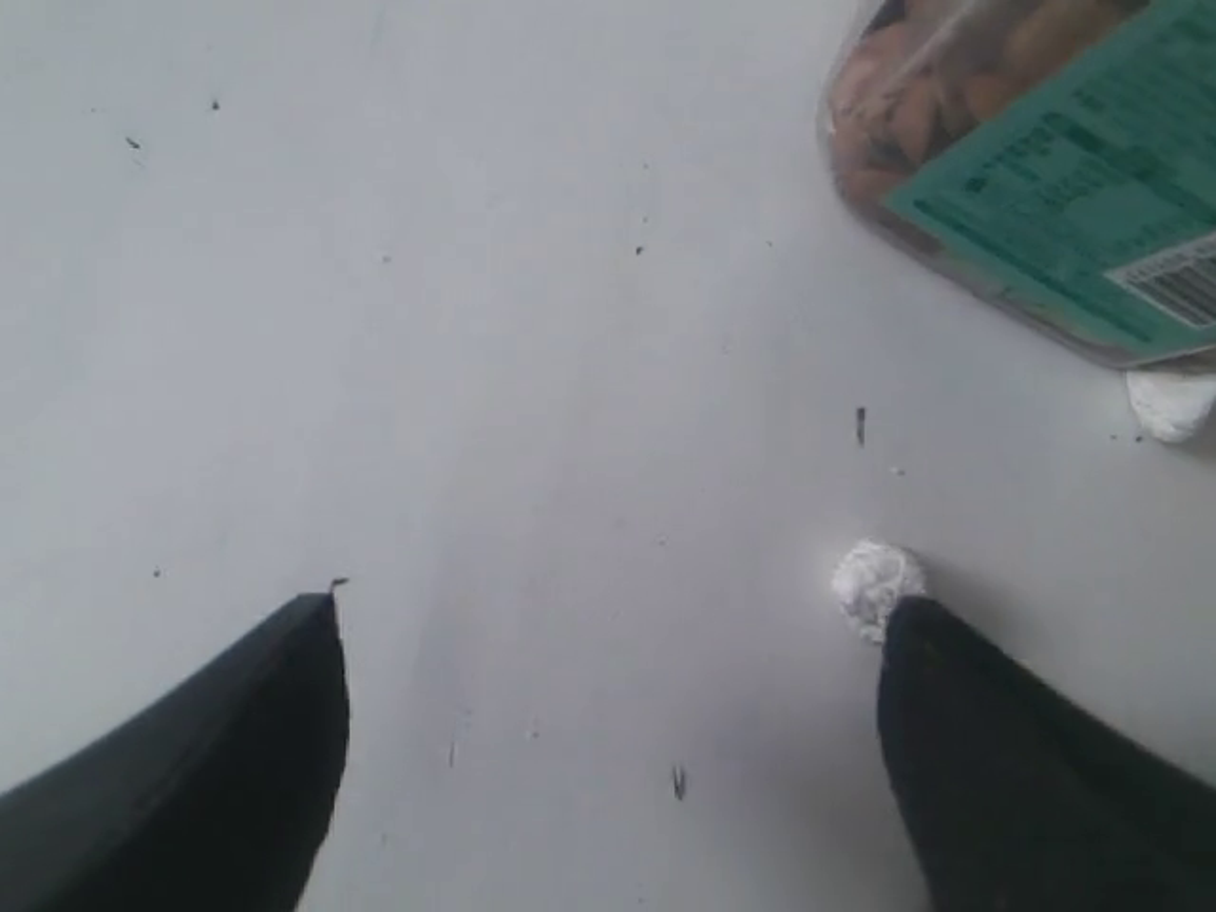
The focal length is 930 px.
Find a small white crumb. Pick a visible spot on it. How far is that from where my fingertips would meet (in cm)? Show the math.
Where the fingertips would meet: pixel (618, 664), depth ≈ 12.0 cm
Small white crumb: pixel (876, 574), depth ≈ 17.3 cm
Forward = object depth - fingertip depth = 17.3 - 12.0 = 5.3 cm
Right of the fingertips ≈ 4.8 cm
Down from the fingertips ≈ -0.2 cm
Straight-line distance = √(forward² + right² + down²) = √(5.3² + 4.8² + (-0.2)²) = 7.2 cm
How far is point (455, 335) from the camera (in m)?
0.173
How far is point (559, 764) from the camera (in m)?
0.165
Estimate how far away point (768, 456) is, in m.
0.182
